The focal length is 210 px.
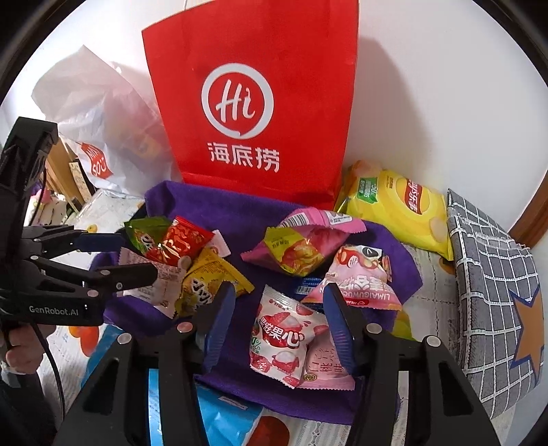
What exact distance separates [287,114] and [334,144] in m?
0.051

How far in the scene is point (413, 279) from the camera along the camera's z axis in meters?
0.195

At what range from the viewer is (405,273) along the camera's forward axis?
0.197 meters

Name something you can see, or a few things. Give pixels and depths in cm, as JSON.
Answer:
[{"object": "white-and-red lychee jelly packet", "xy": [284, 336], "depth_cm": 15.4}, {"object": "pink packet", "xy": [325, 364], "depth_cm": 14.6}]

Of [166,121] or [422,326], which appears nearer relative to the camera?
[422,326]

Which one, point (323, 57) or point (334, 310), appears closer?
point (334, 310)

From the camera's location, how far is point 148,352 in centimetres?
6.1

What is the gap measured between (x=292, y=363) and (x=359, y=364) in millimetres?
101

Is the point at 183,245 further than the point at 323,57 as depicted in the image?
Yes

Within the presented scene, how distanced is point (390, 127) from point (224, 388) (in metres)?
0.368

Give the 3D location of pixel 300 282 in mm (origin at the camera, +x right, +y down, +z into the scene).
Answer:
(23, 50, 214)

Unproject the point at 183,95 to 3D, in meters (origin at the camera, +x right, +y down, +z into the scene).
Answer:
(-0.106, -0.154, 0.182)

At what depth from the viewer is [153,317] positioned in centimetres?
19.1

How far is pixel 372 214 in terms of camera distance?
0.237m

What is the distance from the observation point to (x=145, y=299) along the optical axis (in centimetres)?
17.4

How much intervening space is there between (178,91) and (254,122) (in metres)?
0.101

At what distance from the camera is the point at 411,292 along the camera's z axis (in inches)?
7.47

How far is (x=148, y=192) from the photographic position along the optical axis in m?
0.271
